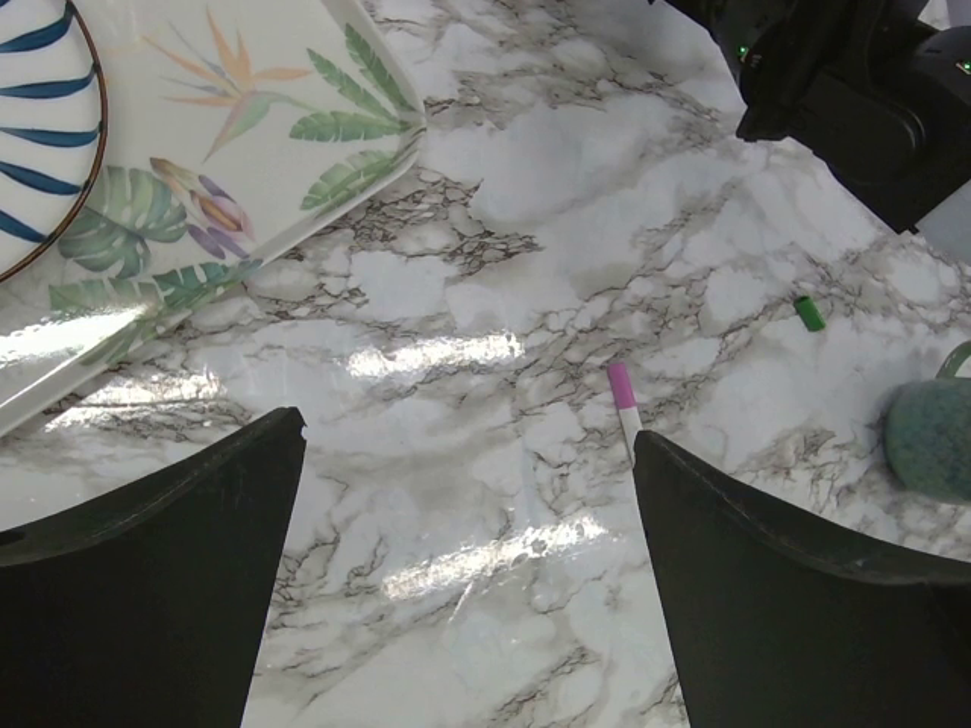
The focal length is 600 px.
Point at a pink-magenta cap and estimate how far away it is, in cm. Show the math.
Location: (618, 375)
Endpoints: (615, 363), (627, 408)
Size in pixels = √((627 − 615)² + (408 − 363)²) = 47 px
True size ≈ 3.2 cm
Depth = focal length × true size ÷ size in pixels = 600 × 3.2 ÷ 47 = 40.9 cm
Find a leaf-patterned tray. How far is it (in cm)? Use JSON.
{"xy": [264, 114], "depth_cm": 31.8}
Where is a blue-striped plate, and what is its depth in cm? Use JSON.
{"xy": [52, 84], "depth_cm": 26.5}
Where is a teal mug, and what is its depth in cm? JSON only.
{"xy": [929, 420], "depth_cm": 47.9}
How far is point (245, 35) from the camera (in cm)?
31.7
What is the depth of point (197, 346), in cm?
29.9
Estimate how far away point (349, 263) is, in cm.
33.6
